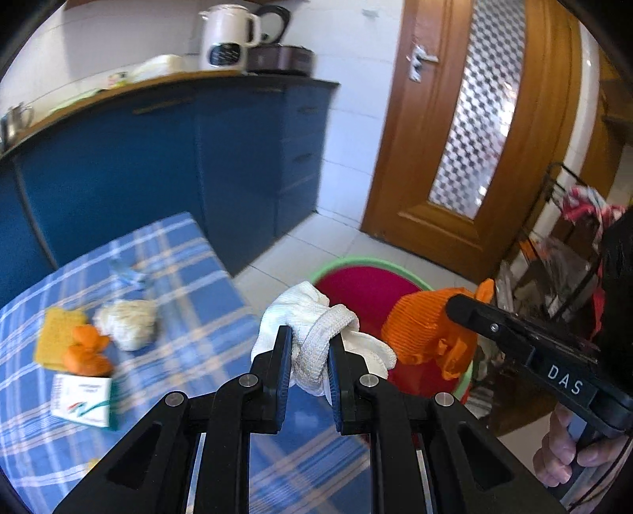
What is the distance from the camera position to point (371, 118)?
970mm

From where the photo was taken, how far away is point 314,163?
117.2 cm

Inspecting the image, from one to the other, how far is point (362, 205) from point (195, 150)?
3.110 feet

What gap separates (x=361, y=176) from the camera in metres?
1.192

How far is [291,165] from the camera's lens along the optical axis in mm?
1001

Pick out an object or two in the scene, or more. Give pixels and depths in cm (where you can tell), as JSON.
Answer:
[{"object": "white kettle", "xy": [227, 38]}, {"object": "little blue scrap", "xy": [129, 272], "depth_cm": 26.2}, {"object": "white glove", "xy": [312, 316], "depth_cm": 11.8}, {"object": "table", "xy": [222, 276], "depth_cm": 28.9}, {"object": "brown door", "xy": [474, 138], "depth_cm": 76.1}, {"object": "lumpy pale ball", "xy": [126, 322], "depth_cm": 17.4}]

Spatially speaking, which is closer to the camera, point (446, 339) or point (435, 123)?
point (446, 339)

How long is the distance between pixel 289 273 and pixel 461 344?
38.22 inches

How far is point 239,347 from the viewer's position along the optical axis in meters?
0.223

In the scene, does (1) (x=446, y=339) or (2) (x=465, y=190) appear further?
(2) (x=465, y=190)

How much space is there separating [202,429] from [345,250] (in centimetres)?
120.8

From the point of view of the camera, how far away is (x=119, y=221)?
0.440 metres

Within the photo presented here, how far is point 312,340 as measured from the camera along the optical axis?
10.7 centimetres

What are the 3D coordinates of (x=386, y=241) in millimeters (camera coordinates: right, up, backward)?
(423, 160, -1323)

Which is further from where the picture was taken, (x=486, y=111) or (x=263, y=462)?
(x=486, y=111)

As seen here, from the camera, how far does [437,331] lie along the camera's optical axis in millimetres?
154

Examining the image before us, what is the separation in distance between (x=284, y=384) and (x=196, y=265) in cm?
26.0

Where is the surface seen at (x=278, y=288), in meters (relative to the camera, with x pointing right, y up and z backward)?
(-0.138, -0.075, -1.015)
